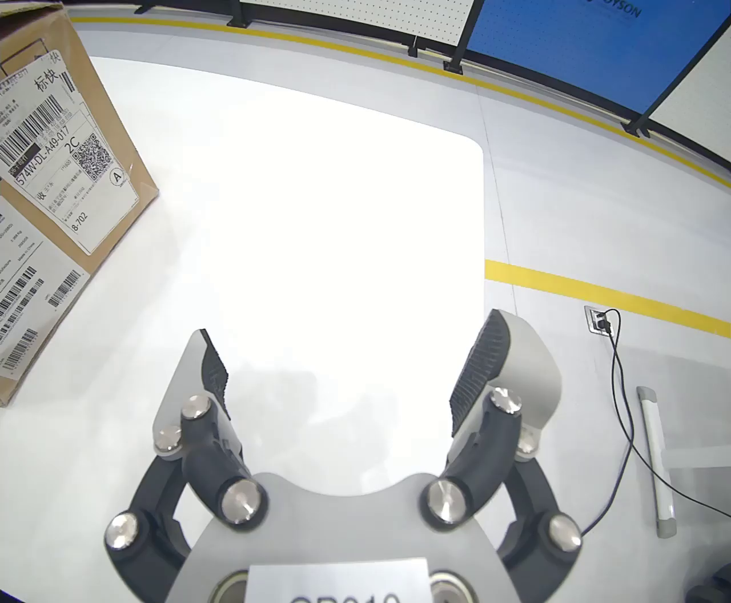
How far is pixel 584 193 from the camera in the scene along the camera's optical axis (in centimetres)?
137.8

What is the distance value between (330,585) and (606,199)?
1993 mm

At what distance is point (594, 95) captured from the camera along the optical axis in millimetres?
1760

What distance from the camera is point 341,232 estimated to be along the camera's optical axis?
28.7cm

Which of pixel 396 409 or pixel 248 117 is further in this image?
pixel 248 117

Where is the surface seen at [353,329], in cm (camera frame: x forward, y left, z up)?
(24.5, 0.3, -2.8)

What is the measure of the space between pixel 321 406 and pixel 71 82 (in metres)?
0.290

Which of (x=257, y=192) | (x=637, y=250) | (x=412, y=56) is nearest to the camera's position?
(x=257, y=192)

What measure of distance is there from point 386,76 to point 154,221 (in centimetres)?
188.2

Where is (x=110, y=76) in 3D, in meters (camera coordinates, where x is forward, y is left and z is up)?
(0.356, 0.352, 0.320)

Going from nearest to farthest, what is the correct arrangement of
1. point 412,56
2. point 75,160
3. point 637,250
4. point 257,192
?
point 75,160 < point 257,192 < point 637,250 < point 412,56

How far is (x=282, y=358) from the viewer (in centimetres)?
22.6

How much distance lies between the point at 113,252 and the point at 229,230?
103 millimetres

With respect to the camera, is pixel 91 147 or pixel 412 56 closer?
pixel 91 147

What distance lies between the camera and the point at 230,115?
342mm

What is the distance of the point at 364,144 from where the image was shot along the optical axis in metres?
0.349

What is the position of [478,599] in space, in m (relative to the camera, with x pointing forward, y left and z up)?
(0.044, -0.021, -0.052)

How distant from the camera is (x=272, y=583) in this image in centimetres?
4.5

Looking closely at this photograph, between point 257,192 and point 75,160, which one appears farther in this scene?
point 257,192

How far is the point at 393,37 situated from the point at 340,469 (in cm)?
242.9

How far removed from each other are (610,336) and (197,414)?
131.0 centimetres

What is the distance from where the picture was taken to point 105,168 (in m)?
0.214

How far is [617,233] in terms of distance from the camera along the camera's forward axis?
1284 millimetres
